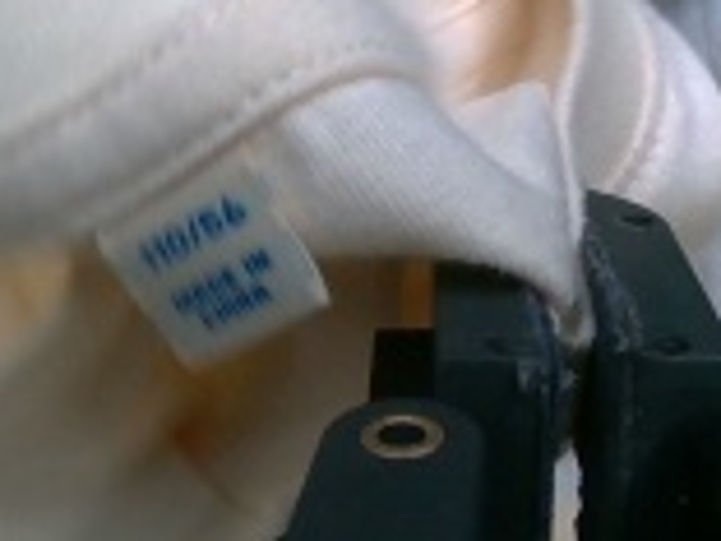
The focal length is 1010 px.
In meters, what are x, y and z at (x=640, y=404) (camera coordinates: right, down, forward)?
(0.020, 0.010, 0.071)

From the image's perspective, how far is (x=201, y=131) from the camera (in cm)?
9.1

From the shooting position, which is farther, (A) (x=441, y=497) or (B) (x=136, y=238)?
(B) (x=136, y=238)

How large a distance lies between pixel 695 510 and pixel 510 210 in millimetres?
31

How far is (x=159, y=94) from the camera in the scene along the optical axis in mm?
92

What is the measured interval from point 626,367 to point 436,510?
0.02 m

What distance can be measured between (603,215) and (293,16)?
3.4 centimetres

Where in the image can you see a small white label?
(205, 265)

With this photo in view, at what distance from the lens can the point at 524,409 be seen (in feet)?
0.25

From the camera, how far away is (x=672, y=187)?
0.362ft

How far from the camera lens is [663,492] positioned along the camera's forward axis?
0.07 metres

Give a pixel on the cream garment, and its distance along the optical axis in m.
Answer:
[168, 94], 0.092 m

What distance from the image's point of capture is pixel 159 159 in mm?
93

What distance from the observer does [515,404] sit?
7.5 centimetres

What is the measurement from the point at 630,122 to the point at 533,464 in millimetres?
50

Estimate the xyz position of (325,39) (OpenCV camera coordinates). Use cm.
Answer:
(-0.3, -2.1, 9.1)

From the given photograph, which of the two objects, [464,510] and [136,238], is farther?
[136,238]

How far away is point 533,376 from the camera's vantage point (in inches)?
2.97
